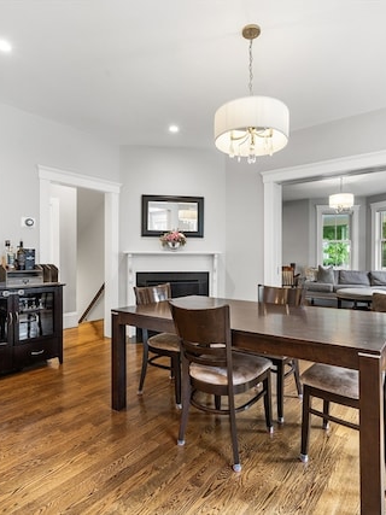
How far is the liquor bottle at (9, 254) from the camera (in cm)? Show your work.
Edge pixels: (10, 240), (9, 269)
Real size ≈ 30.7 cm
Size in the image = sqrt((10 - 9)^2 + (269 - 240)^2) = 29 px
Focal length ≈ 330 px
Depth = focal length * real size / size in the image = 330 * 30.7 / 29 = 349.3 cm
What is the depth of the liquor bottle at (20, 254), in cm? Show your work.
Edge pixels: (20, 240), (20, 269)
Real size ≈ 30.4 cm
Size in the image = 269 - 240 = 29 px
Depth = focal length * real size / size in the image = 330 * 30.4 / 29 = 345.9 cm
